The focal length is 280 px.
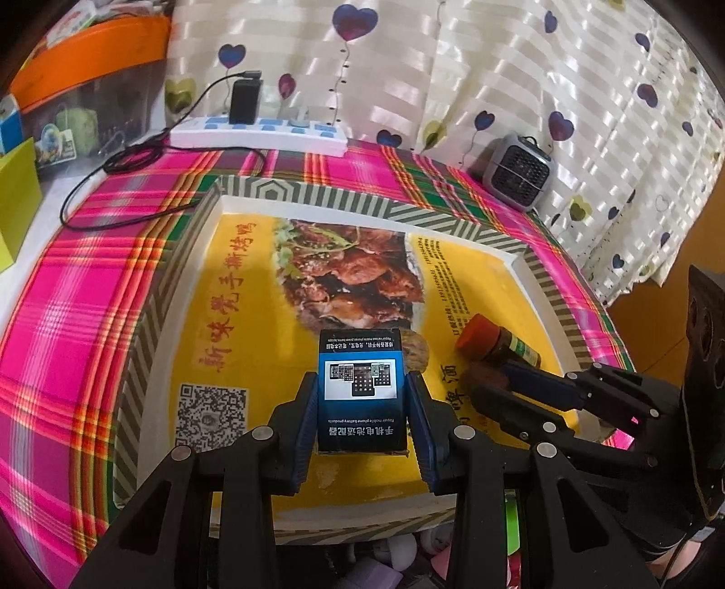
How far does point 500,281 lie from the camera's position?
261 millimetres

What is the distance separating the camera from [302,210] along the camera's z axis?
0.725 ft

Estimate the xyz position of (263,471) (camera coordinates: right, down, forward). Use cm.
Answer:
(-2.7, 4.6, 6.5)

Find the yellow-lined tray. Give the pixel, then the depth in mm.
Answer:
[254, 200], 206 mm

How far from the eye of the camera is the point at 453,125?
1.296 feet

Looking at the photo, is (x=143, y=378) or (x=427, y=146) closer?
(x=143, y=378)

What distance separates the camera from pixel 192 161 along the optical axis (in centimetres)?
25.8

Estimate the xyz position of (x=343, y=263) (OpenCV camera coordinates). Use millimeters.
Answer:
(-13, -33, 204)

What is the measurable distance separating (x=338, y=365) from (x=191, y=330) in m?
0.092

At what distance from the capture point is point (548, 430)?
0.096 m

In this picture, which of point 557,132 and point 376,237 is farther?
point 557,132

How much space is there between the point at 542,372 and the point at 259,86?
1.391 ft

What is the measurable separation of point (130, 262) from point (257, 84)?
28.2 centimetres

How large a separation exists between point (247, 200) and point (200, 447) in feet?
0.609

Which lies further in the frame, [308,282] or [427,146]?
[427,146]

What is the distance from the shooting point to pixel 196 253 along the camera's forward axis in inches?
6.34

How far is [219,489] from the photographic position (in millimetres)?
62

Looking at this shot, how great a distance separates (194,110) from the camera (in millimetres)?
299
